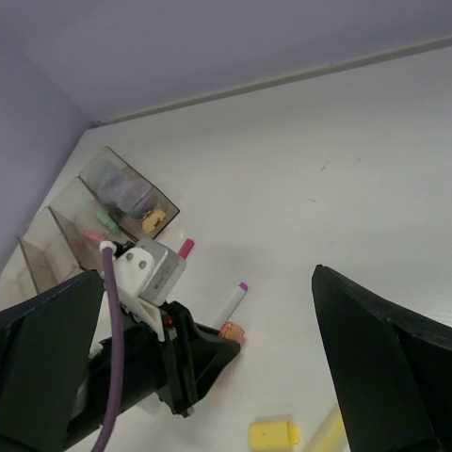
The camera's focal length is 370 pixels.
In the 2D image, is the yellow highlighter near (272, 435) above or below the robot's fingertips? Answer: below
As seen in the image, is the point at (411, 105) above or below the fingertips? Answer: above
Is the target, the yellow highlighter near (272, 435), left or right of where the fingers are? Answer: right
